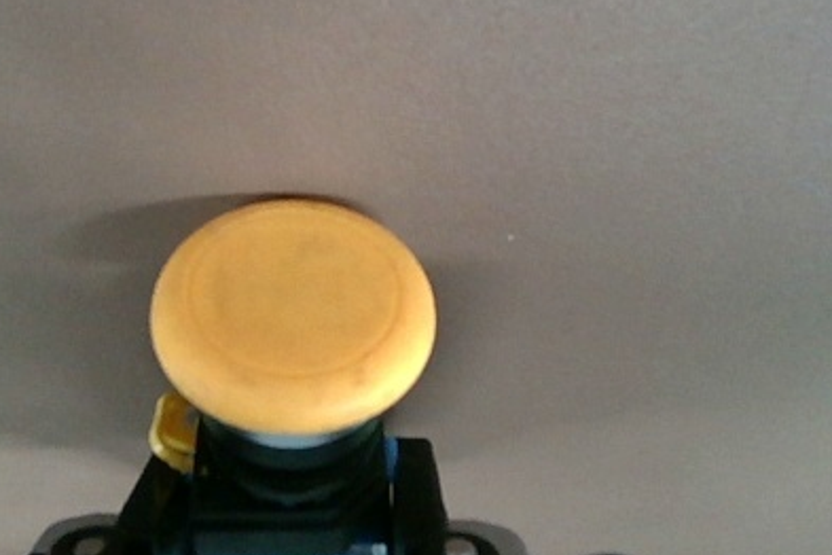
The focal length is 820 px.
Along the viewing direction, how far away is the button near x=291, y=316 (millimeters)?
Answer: 112 millimeters.
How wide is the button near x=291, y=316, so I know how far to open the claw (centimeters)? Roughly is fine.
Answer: About 4 centimeters across.
